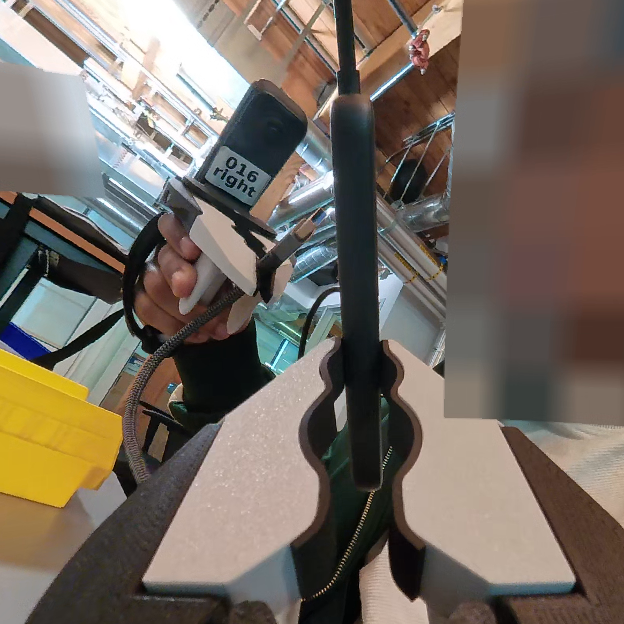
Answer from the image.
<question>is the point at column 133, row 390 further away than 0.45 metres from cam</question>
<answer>no</answer>
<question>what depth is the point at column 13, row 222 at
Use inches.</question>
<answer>I'd estimate 64.0 inches.</answer>
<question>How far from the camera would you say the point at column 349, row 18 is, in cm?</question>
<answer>It's about 11.8 centimetres away.</answer>
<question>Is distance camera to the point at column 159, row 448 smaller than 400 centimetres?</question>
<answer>yes</answer>
